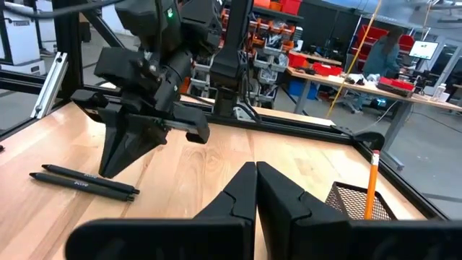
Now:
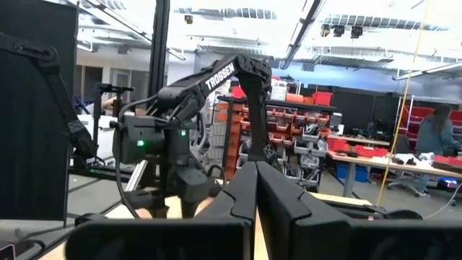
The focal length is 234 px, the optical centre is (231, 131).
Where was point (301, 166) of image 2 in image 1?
[259, 81]
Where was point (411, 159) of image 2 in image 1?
[361, 80]
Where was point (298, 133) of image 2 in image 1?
[260, 45]
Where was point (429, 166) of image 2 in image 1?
[374, 87]
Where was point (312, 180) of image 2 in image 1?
[269, 96]
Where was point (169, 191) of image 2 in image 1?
moved
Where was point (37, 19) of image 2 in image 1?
out of view
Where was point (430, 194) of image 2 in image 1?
[363, 111]
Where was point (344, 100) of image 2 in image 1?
[309, 12]
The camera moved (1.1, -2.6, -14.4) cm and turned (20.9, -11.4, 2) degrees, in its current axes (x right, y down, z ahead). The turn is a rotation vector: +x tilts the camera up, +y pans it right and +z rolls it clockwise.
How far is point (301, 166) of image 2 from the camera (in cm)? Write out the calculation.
Same point in image 1: (259, 81)
Lens distortion: small
Corrected for the turn = (259, 81) rotated by (-20.9, 11.4, -2) degrees = (308, 166)
Parallax in x = 308 - 301 = 7 px, too small to triangulate
Depth by eye ≈ 224.0 cm
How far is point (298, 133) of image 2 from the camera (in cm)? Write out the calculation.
Same point in image 1: (260, 45)
Lens distortion: small
Corrected for the turn = (260, 45) rotated by (-20.9, 11.4, -2) degrees = (305, 131)
Parallax in x = 305 - 298 = 7 px, too small to triangulate
Depth by eye ≈ 223.2 cm
